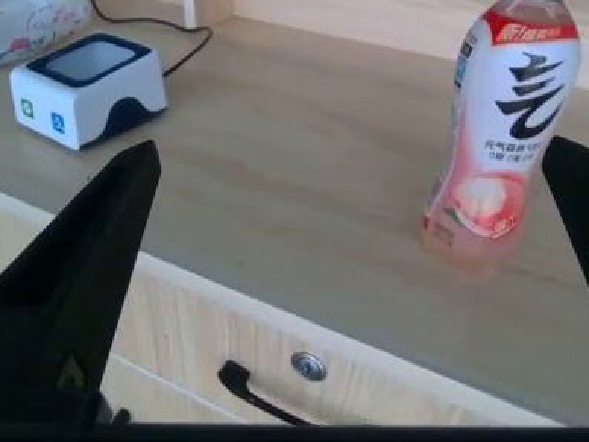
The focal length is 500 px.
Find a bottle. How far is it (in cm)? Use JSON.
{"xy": [518, 64], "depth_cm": 24.4}
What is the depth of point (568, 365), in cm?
27.7
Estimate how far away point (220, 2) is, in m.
0.745
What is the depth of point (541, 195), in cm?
41.8
